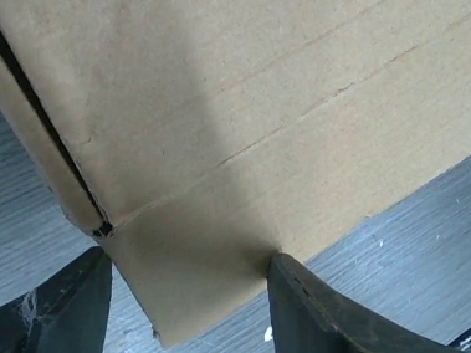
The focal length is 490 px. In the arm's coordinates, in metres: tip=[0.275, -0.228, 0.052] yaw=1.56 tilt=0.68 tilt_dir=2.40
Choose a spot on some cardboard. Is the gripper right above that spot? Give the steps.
Cardboard: at (229, 78)
Going straight down, the gripper lands at: (184, 254)
Gap right in the picture ~ 0.000 m
Gap up in the picture ~ 0.056 m
Picture right, in the arm's axes = (cos(yaw), sin(yaw)) = (cos(1.56), sin(1.56)) = (0.011, 1.000)
Picture up, in the arm's axes = (-sin(yaw), cos(yaw)) = (-1.000, 0.011)
Move = gap right * picture right + gap up * picture up = 0.000 * (0.011, 1.000) + 0.056 * (-1.000, 0.011) = (-0.056, 0.001) m
Target = tip + move = (0.275, -0.228) + (-0.056, 0.001) = (0.219, -0.227) m
Distance to move = sqrt((-0.056)**2 + 0.001**2) = 0.056 m
Lined up (within 0.02 m)? 0.056 >= 0.02, so no
